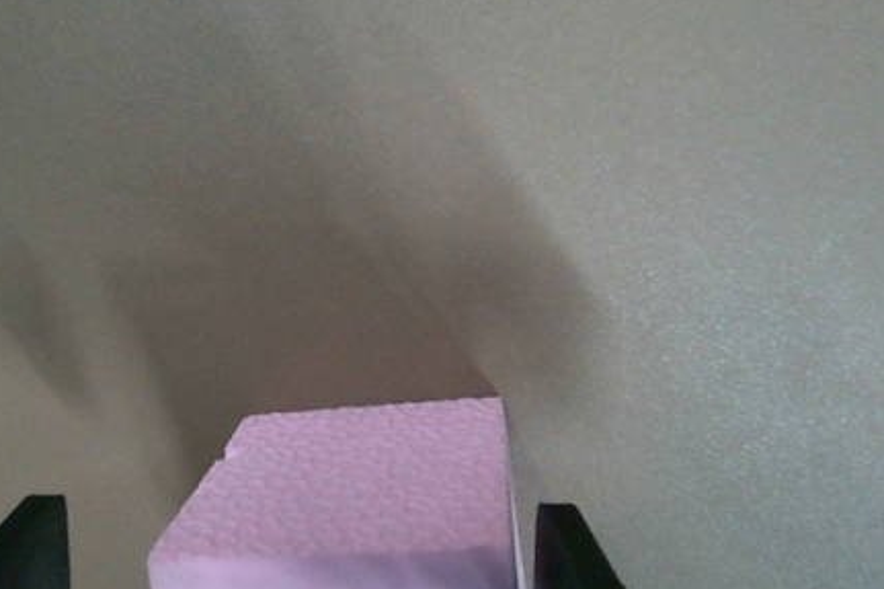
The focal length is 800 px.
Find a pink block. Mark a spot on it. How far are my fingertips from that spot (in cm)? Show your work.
Where the fingertips would meet: at (303, 543), depth ≈ 16.4 cm
Pink block: at (335, 567), depth ≈ 12.5 cm
Ahead = object depth - fingertip depth = 12.5 - 16.4 = -3.9 cm
Right of the fingertips ≈ 0.8 cm
Down from the fingertips ≈ -1.1 cm
Distance = sqrt(ahead^2 + right^2 + down^2) = sqrt((-3.9)^2 + 0.8^2 + (-1.1)^2) = 4.1 cm
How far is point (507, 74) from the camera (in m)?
0.162
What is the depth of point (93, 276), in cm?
18.5
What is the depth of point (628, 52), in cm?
15.8
